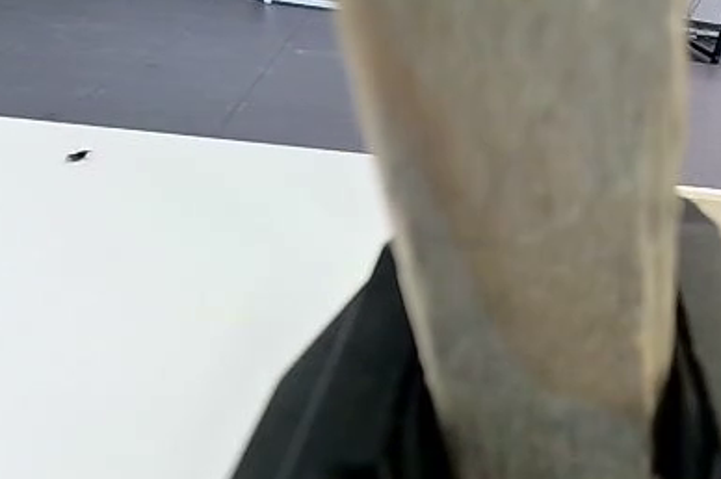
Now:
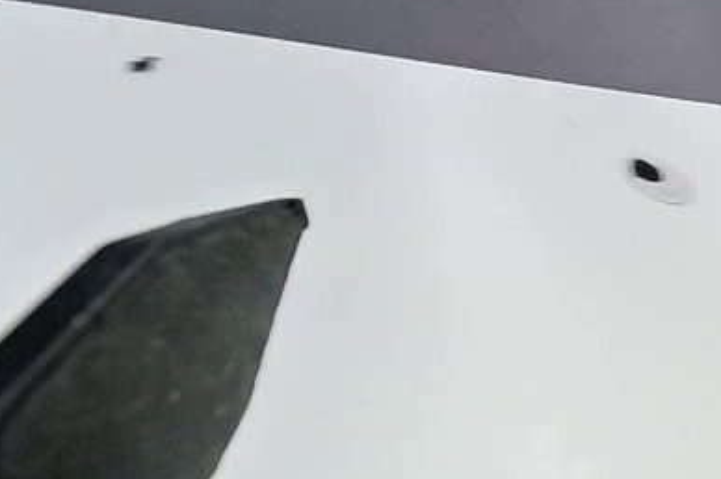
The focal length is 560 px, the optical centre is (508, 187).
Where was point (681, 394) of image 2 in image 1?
hidden
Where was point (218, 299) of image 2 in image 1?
on the gripper
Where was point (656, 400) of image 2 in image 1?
hidden
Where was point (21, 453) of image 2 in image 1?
on the gripper
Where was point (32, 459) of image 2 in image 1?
on the gripper
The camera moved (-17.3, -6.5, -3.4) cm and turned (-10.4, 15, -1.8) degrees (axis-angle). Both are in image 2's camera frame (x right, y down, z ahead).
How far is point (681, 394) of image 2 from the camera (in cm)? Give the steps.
In image 1: hidden, so can't triangulate
Depth ≈ 29.5 cm
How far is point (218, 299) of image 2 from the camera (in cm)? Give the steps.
In image 1: it moves with the camera, so can't triangulate
Depth ≈ 7.2 cm
